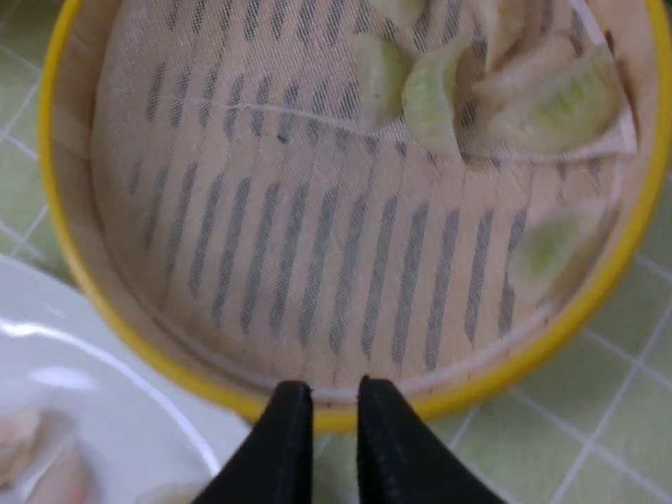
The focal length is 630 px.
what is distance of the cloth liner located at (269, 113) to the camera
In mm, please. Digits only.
305
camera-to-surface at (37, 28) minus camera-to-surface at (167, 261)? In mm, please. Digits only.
69
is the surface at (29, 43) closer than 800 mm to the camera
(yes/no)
Yes.
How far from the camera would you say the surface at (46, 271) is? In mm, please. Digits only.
326
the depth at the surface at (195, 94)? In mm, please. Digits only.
311
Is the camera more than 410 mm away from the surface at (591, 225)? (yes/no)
No.
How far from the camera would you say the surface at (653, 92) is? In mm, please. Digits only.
252
